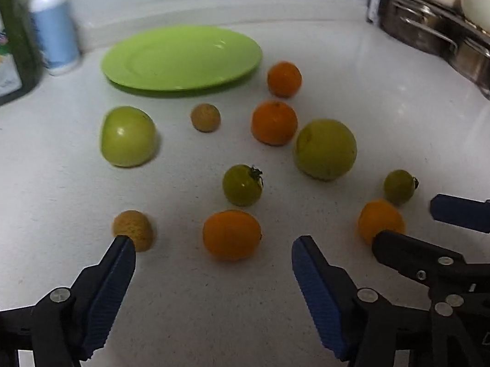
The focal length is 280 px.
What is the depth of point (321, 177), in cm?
21.2
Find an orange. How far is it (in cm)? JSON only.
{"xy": [232, 234], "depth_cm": 16.3}
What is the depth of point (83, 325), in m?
0.064
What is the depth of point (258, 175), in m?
0.197
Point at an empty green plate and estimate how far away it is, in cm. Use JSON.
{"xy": [181, 58], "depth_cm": 37.9}
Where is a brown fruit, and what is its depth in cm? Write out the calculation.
Location: (134, 228)
Edges: (116, 216), (153, 242)
Span in the image = √((153 − 116)² + (242 − 216)²) = 45 px
Real span ≈ 2.9 cm
Depth = focal length × real span / span in the image = 280 × 2.9 / 45 = 18.0 cm
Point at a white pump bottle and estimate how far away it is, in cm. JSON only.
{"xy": [53, 31], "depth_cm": 32.3}
